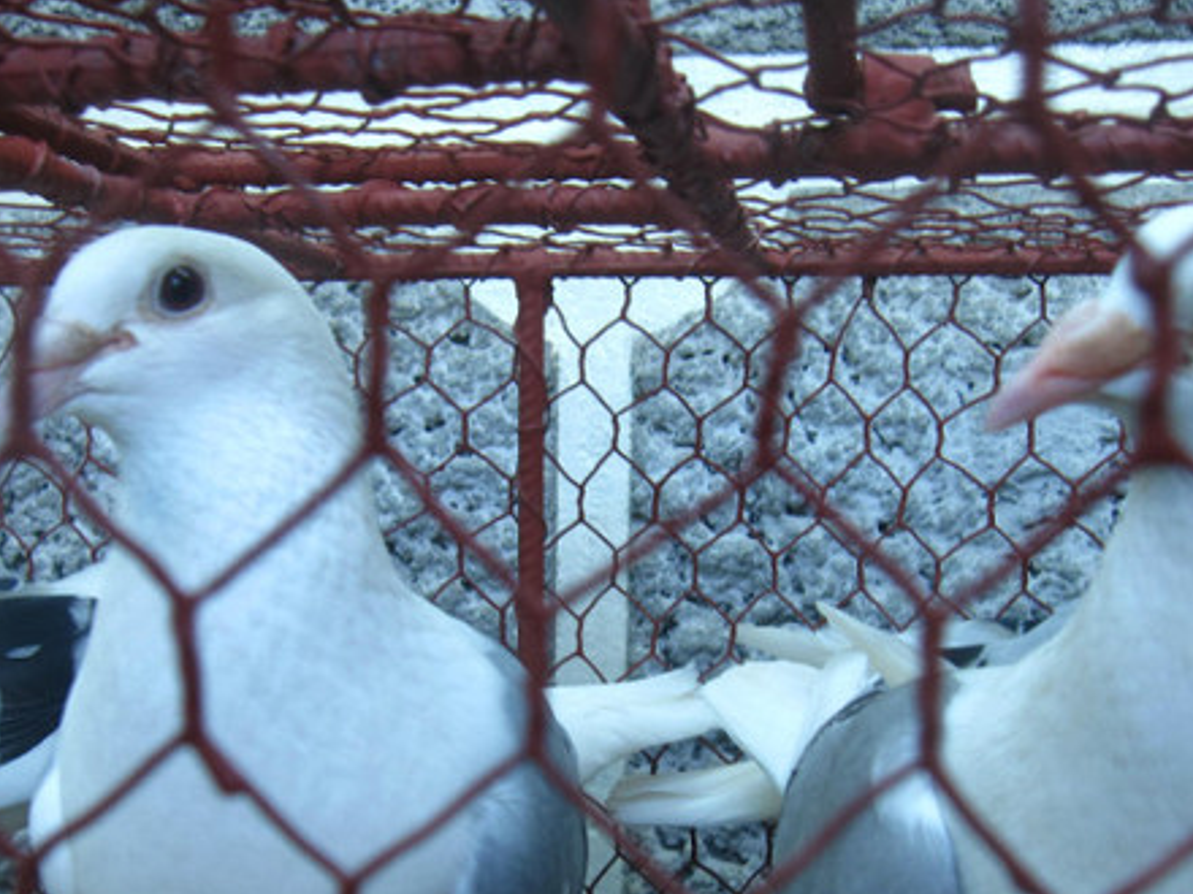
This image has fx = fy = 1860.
Q1. What is the distance between the camera and the white pigeon at [288, 724]? No need to be exact. Spell it out.
A1. forty-one centimetres

Q2. Relative to the camera, is the vertical metal post at [530, 475] farther off than the spot at pixel [226, 329]?
A2. yes

Q3. Range to the spot at pixel [201, 505]? No need to be exact. Spell it out.
A3. forty-two centimetres

Q4. Would you say the spot at pixel [1080, 743] lies more than 50 centimetres from where the camera is?
A4. no

